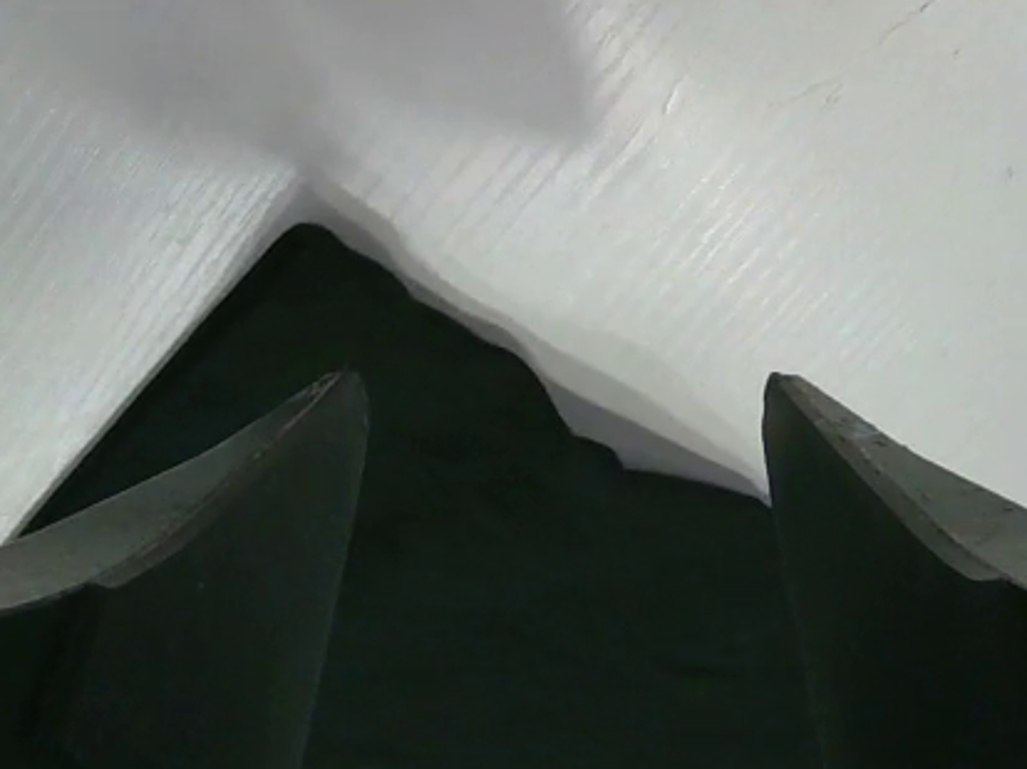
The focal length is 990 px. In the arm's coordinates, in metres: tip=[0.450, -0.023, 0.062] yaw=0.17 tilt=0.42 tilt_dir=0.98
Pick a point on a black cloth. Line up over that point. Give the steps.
Black cloth: at (561, 673)
Going straight down, the gripper lands at: (492, 257)
Error right in the picture ≈ 0.012 m
Error up in the picture ≈ -0.128 m
Picture right, in the arm's axes = (cos(yaw), sin(yaw)) = (cos(0.17), sin(0.17)) = (0.986, 0.169)
Picture up, in the arm's axes = (-sin(yaw), cos(yaw)) = (-0.169, 0.986)
Move = error right × picture right + error up × picture up = 0.012 × (0.986, 0.169) + (-0.128) × (-0.169, 0.986) = (0.033, -0.124) m
Target = tip + move = (0.450, -0.023) + (0.033, -0.124) = (0.483, -0.147) m
Distance to move = √(0.033² + (-0.124)²) = 0.128 m
Lined up to begin with (within 0.02 m)? 0.128 ≥ 0.02, so no
